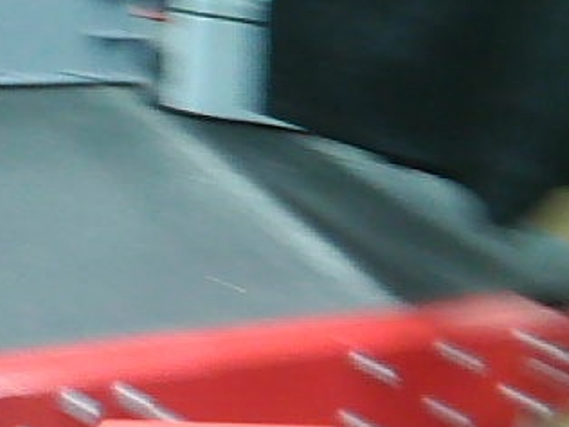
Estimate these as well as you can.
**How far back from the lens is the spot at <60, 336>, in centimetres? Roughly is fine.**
63 centimetres

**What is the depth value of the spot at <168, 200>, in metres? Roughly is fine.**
0.90 metres

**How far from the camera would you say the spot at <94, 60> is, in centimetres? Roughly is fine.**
124 centimetres

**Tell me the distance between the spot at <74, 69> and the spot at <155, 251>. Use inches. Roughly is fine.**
21 inches

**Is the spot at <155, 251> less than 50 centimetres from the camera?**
No

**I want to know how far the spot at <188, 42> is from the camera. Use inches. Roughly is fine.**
47 inches

